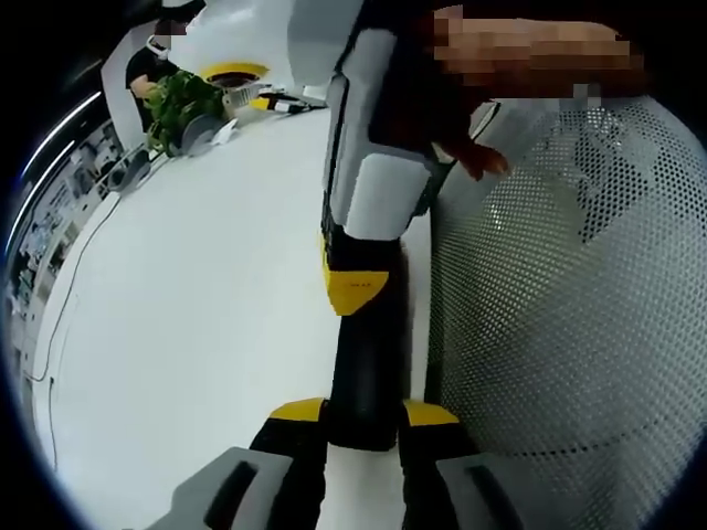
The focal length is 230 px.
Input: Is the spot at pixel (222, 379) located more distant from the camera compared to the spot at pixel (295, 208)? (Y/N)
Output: N
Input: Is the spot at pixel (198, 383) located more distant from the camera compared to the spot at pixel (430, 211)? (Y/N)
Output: N
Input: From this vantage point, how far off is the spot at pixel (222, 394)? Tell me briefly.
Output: Looks like 4.7 inches.
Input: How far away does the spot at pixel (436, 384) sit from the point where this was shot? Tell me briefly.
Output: Close to 5.0 inches.
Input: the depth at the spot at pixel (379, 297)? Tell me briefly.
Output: Depth: 5.5 inches.
